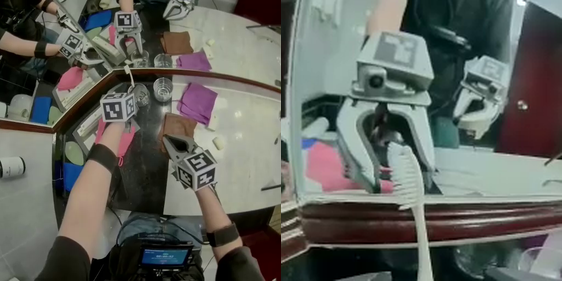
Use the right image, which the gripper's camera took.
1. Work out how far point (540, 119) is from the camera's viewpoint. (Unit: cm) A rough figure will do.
170cm
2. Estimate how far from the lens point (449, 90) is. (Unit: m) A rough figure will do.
0.78m
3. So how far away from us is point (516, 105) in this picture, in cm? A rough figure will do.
164cm
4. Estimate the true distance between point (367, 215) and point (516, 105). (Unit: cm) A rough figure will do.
175cm
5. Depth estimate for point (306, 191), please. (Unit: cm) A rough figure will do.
13cm
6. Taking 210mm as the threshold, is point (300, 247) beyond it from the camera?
nope
